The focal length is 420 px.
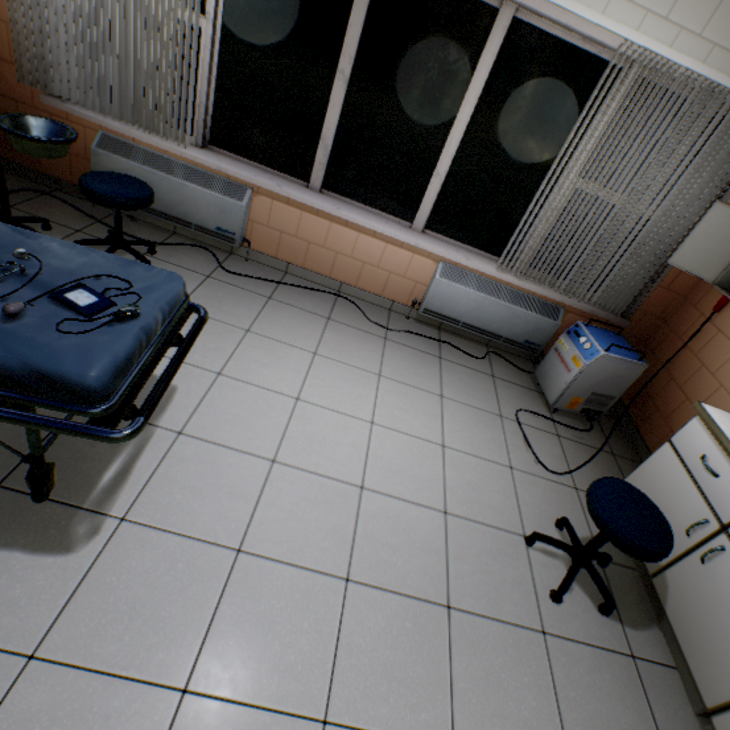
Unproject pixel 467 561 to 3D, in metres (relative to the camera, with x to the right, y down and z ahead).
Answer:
(0.54, 1.02, 2.22)

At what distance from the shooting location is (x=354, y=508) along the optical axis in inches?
88.4

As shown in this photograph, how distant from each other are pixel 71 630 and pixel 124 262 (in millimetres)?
1379

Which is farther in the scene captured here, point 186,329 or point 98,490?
point 186,329

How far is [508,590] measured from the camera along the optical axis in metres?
2.17

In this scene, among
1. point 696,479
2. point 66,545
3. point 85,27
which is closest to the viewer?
point 66,545

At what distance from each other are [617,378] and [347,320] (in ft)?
7.22

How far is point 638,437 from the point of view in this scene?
3.49m

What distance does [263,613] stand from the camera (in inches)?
69.6

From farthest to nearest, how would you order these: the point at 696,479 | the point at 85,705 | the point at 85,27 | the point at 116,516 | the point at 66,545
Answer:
the point at 85,27 > the point at 696,479 > the point at 116,516 > the point at 66,545 > the point at 85,705

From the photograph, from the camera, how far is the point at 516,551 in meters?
2.36

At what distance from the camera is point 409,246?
3.55 m

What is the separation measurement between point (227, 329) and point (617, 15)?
3.23 m

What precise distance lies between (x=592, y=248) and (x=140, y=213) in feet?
12.5

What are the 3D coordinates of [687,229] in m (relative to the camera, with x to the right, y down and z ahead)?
(2.46, -1.04, 3.05)

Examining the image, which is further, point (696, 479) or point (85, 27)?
point (85, 27)

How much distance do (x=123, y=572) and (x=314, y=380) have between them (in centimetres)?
148

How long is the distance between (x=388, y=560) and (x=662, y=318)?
10.8 feet

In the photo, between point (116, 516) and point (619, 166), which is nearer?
point (116, 516)

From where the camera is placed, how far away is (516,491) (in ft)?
8.85

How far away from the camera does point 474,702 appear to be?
175 centimetres

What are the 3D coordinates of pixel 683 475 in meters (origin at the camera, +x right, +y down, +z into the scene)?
(1.82, 0.63, 2.35)

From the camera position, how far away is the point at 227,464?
2217 mm
